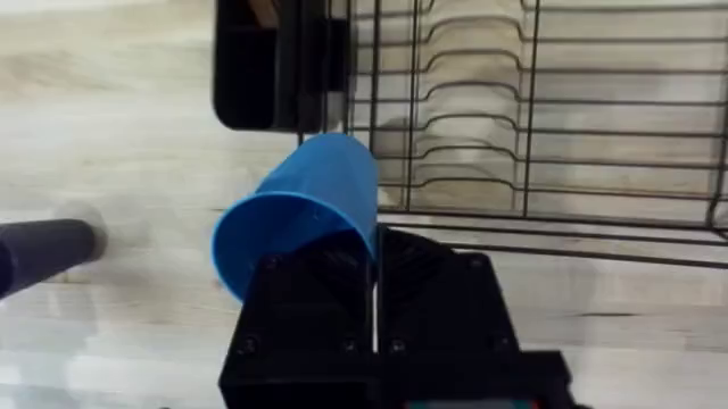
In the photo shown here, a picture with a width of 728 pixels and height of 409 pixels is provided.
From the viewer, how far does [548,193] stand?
401 millimetres

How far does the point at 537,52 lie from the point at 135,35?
42.4 cm

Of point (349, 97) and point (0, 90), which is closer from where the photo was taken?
point (349, 97)

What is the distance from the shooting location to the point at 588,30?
38.3 cm

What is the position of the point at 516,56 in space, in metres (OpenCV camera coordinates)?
(0.140, -0.135, 0.394)

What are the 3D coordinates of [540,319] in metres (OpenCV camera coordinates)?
(0.172, 0.121, 0.415)

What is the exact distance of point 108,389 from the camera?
510mm

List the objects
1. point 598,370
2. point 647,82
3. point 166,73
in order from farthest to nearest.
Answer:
point 166,73
point 598,370
point 647,82

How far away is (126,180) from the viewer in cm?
47.5

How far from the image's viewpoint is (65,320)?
509 millimetres

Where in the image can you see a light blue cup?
[302,216]

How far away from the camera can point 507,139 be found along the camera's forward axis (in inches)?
15.85

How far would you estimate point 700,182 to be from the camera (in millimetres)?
378

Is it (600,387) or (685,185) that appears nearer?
(685,185)

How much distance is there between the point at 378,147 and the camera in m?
0.423

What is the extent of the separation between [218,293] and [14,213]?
0.279 m

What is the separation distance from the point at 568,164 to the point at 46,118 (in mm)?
578

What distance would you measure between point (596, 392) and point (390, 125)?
33.8cm
